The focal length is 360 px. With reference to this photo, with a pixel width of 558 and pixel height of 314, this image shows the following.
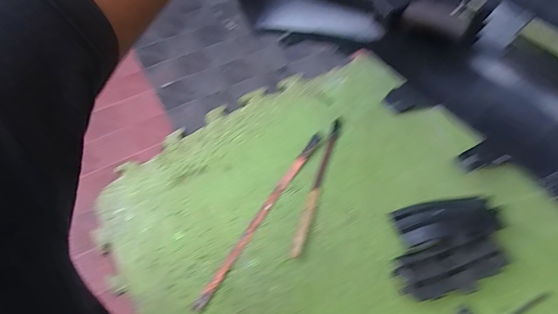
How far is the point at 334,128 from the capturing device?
58.2 cm

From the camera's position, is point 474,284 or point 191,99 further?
point 191,99

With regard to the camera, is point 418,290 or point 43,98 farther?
point 418,290

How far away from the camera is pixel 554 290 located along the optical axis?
445mm

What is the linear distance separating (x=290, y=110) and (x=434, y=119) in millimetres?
238

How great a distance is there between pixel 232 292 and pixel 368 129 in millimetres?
328

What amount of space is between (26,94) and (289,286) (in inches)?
15.31

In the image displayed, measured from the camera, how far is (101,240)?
552 millimetres

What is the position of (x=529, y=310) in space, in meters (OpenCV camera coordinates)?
(0.303, 0.186, 0.434)

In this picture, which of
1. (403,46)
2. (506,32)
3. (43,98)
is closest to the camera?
(43,98)

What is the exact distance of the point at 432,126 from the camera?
58.0 cm

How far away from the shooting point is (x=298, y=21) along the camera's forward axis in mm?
769

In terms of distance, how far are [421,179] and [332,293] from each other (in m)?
0.209

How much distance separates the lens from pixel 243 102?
0.624 meters

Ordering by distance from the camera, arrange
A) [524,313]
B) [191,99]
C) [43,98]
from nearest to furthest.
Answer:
1. [43,98]
2. [524,313]
3. [191,99]

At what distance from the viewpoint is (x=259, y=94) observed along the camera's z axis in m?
0.636

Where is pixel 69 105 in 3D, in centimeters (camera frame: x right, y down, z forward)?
(-10.9, -2.7, 18.6)

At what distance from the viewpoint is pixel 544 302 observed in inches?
17.27

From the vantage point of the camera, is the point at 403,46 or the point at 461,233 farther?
the point at 403,46

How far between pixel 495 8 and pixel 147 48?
1.972m

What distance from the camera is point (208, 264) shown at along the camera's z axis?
506mm

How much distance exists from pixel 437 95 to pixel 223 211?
411 mm

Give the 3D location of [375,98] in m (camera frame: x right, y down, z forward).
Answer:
(0.167, -0.101, 0.620)
